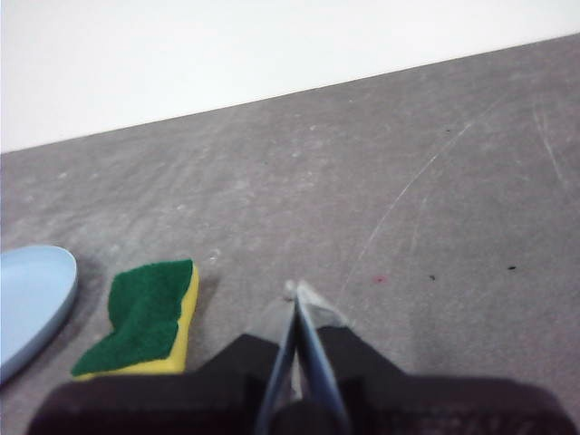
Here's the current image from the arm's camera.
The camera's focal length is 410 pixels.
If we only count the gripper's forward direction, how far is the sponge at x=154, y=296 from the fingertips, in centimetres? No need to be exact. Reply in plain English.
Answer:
Estimated 14 cm.
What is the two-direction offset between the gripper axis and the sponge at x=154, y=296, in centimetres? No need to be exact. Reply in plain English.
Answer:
Roughly 10 cm left and 9 cm down.
